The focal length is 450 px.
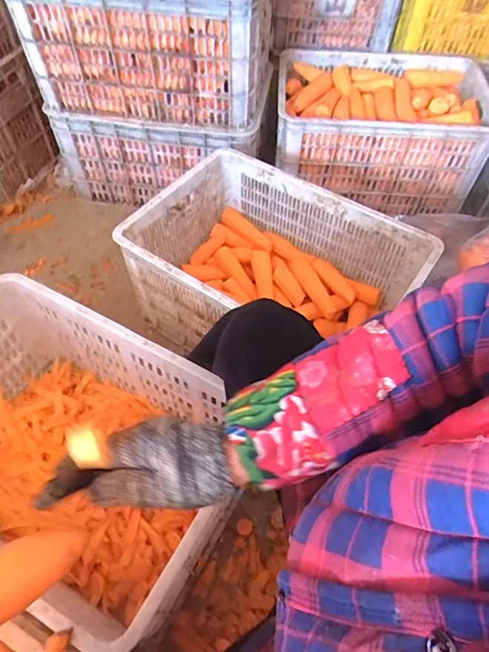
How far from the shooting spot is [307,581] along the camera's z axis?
0.238 m

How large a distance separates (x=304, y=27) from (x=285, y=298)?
76.8 cm

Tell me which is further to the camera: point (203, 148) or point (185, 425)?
point (203, 148)

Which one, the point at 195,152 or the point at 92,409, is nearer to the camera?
the point at 92,409

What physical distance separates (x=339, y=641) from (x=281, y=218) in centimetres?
93.8

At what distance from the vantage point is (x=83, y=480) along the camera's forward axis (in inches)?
12.87

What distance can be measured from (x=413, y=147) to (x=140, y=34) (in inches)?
25.54

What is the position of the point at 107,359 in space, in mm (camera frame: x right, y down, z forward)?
(-261, 64, 853)

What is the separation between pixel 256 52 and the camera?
3.105 feet

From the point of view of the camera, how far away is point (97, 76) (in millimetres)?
986

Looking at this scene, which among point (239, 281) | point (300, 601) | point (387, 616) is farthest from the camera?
point (239, 281)

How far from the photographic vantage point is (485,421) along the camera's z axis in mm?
195

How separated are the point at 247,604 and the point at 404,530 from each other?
25.07 inches

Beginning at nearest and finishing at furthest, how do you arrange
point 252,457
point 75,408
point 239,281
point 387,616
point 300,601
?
point 387,616
point 300,601
point 252,457
point 75,408
point 239,281

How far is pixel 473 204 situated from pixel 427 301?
40.20 inches

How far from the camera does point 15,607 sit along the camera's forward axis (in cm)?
27.2

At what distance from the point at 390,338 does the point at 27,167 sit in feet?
4.284

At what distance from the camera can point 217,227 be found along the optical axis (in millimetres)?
1107

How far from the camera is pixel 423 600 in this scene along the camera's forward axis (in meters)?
0.193

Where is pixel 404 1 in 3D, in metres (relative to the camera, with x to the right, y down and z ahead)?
(0.415, -0.845, 1.170)

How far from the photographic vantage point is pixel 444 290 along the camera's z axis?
0.331 meters

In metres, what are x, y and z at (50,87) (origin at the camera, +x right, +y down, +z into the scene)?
(-0.441, -0.540, 1.020)
